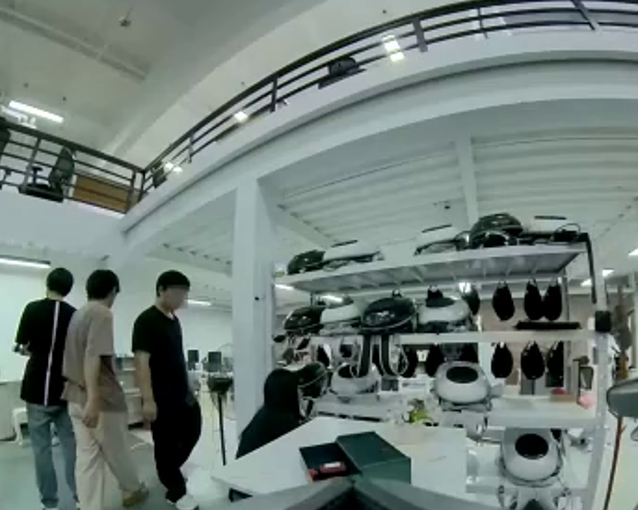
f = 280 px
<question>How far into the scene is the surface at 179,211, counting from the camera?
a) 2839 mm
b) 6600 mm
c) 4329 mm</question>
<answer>a) 2839 mm</answer>
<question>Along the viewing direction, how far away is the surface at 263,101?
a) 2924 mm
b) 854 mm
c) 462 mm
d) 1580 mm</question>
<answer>a) 2924 mm</answer>
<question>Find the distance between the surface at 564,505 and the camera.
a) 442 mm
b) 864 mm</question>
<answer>b) 864 mm</answer>
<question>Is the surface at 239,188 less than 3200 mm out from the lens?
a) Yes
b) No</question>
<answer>a) Yes</answer>
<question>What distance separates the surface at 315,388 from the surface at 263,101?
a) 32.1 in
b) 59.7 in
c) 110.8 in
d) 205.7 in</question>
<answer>c) 110.8 in</answer>
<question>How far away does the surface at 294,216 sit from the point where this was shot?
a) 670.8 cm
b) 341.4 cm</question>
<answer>b) 341.4 cm</answer>
